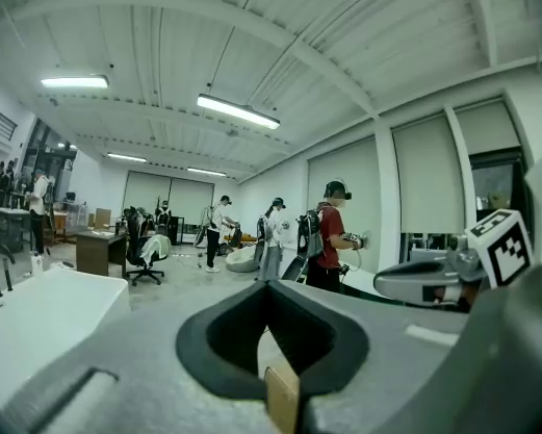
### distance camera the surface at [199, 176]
198.5 inches

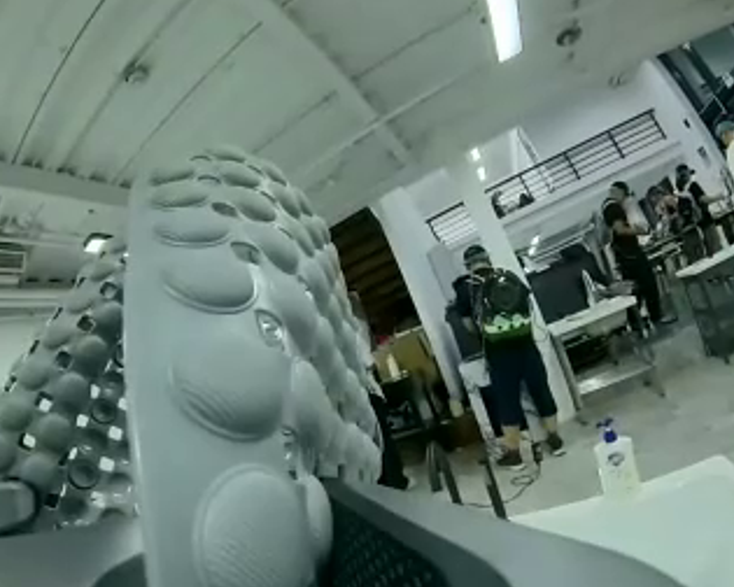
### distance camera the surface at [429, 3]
72.8 inches

